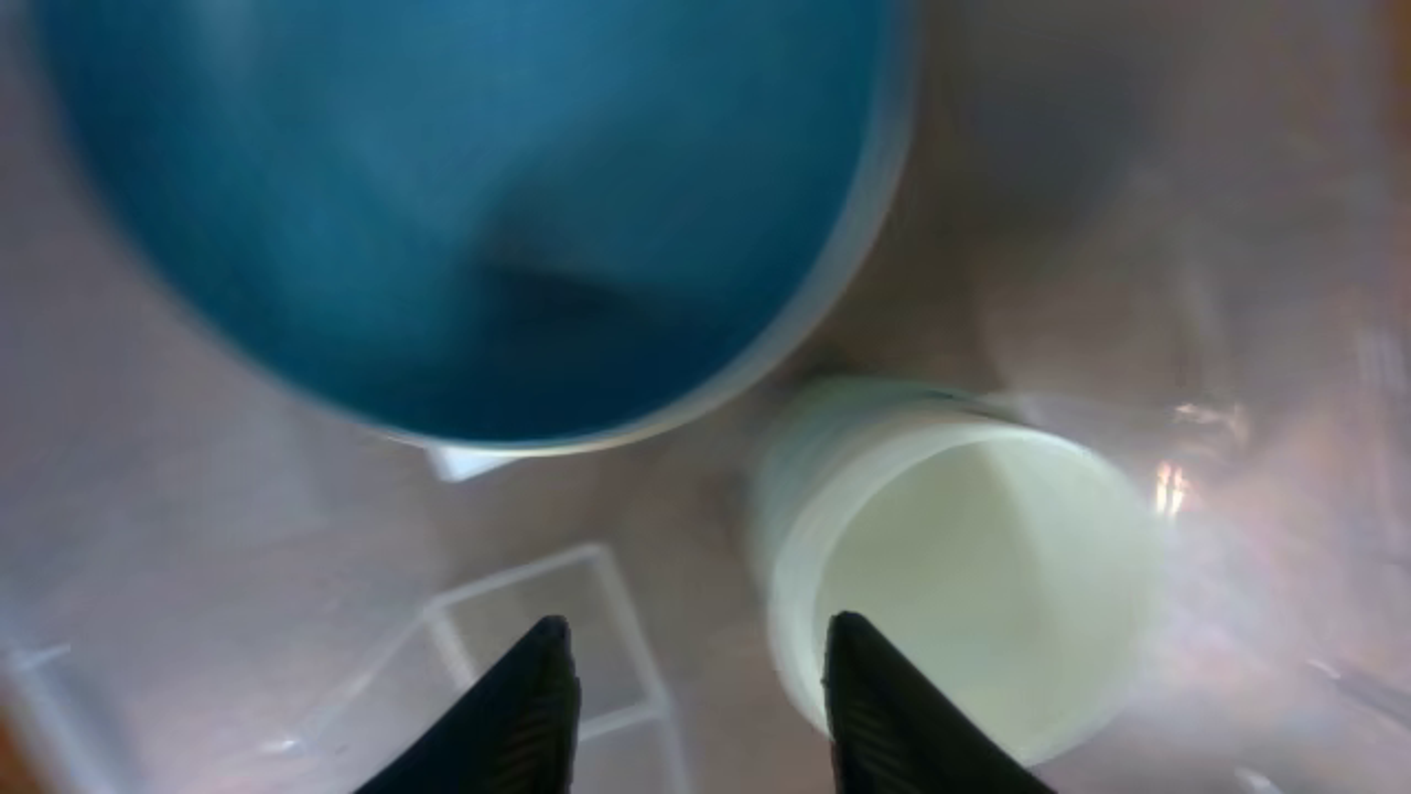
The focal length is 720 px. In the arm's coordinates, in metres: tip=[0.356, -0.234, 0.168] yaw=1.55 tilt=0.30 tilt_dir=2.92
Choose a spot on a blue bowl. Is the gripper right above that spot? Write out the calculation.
Blue bowl: pixel (488, 201)
Spot straight below the gripper: (674, 414)
Offset right in the image: about -0.062 m
Offset up in the image: about 0.074 m
Image right, in the arm's axes = (cos(yaw), sin(yaw)) = (cos(1.55), sin(1.55)) = (0.021, 1.000)
Image up, in the arm's axes = (-sin(yaw), cos(yaw)) = (-1.000, 0.021)
Move = offset right * image right + offset up * image up = -0.062 * (0.021, 1.000) + 0.074 * (-1.000, 0.021) = (-0.075, -0.060) m
New position = tip + move = (0.356, -0.234) + (-0.075, -0.060) = (0.281, -0.294) m
Length of the move = sqrt((-0.075)^2 + (-0.060)^2) = 0.096 m
Lined up (within 0.02 m)? 0.096 >= 0.02, so no
